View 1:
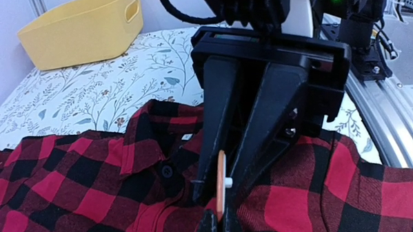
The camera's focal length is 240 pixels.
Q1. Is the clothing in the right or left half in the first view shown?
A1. left

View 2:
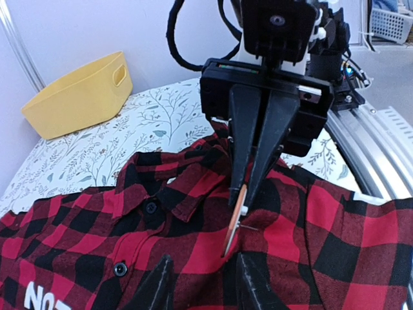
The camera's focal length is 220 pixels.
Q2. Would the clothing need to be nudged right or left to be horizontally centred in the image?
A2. left

